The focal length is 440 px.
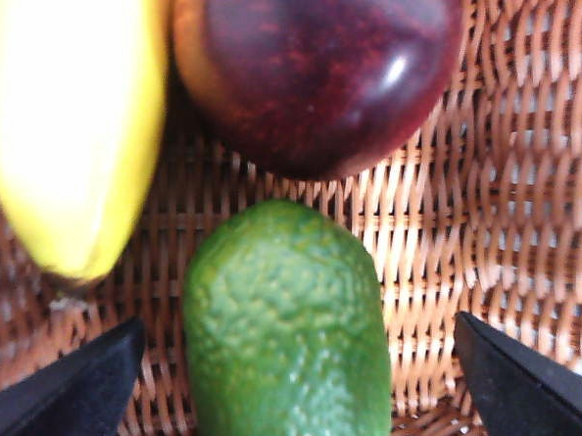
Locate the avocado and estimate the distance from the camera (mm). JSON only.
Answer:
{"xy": [285, 279], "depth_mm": 96}

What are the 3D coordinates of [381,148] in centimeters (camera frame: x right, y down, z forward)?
(2.1, -1.6, 10.2)

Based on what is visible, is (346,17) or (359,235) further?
(359,235)

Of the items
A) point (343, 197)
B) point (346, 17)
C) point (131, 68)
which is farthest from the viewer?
point (343, 197)

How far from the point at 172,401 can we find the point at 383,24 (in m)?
0.131

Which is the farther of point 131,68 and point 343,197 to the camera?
point 343,197

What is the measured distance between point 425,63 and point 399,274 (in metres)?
0.088

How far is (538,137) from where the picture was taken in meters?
0.132

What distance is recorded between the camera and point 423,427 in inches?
6.22

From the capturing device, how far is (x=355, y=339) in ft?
0.325

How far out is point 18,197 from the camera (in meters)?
0.099

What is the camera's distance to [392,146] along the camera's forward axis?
0.103 m

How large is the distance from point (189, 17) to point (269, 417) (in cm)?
8.9

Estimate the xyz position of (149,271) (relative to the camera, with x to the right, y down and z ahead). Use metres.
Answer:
(-0.045, 0.017, 0.144)

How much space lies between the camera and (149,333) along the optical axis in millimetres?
146

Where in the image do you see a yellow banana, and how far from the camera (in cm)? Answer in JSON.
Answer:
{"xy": [73, 121], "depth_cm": 9.9}

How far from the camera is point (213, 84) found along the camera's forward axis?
9.9 centimetres

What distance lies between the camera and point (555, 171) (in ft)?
0.418

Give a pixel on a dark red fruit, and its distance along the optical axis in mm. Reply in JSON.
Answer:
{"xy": [314, 72], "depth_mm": 87}

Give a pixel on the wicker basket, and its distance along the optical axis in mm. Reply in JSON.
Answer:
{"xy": [490, 180], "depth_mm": 147}

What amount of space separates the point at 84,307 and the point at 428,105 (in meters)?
0.117
